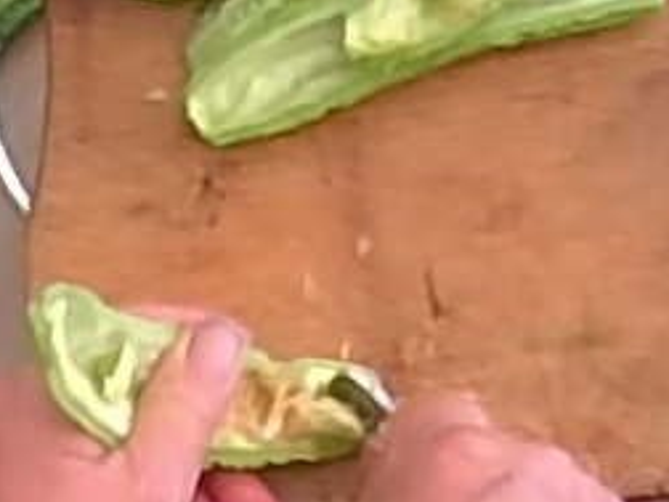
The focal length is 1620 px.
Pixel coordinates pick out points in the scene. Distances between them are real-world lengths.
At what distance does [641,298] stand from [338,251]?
8.5cm

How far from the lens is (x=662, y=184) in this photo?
47.3cm

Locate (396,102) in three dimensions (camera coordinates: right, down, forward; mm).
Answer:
(18, -43, 475)

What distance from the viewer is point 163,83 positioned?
0.474 metres

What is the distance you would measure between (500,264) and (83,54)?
136mm

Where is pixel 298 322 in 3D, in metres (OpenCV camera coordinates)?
(-0.010, 0.020, 0.460)

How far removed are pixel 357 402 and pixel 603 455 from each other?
0.233ft

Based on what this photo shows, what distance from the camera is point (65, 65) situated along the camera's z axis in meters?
0.474

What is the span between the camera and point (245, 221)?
465 millimetres

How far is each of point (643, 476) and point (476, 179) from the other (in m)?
0.095

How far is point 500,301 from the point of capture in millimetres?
460

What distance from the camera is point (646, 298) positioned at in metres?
0.462

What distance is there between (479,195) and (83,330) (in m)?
0.145

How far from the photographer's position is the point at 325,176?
47.0 cm

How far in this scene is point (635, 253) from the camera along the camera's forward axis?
18.35 inches

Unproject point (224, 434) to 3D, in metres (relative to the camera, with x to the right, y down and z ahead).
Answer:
(-0.029, 0.048, 0.423)

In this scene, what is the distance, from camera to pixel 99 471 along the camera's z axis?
38.0 cm

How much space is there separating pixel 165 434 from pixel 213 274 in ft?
0.248
